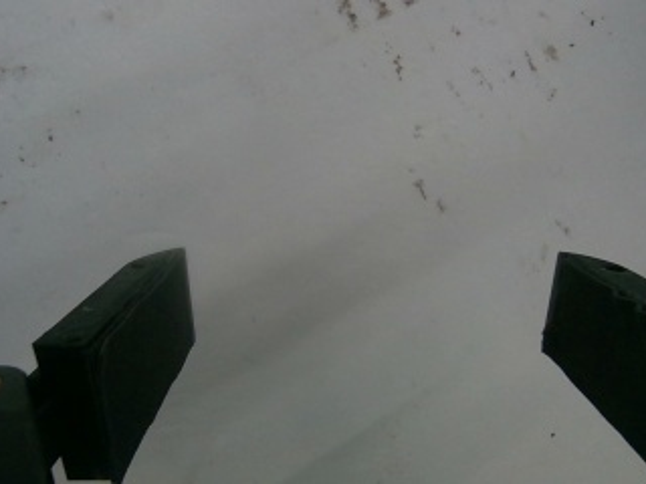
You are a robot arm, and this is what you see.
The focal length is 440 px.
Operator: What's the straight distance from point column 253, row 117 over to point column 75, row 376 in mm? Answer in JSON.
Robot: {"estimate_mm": 106}
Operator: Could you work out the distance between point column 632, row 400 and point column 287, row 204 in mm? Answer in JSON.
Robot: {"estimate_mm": 107}
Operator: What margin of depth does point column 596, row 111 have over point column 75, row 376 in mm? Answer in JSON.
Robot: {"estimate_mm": 110}
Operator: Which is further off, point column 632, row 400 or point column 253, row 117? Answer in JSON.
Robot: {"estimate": "point column 253, row 117"}
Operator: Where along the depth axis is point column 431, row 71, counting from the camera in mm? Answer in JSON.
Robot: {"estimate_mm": 159}
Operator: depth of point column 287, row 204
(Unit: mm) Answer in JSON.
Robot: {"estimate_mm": 149}
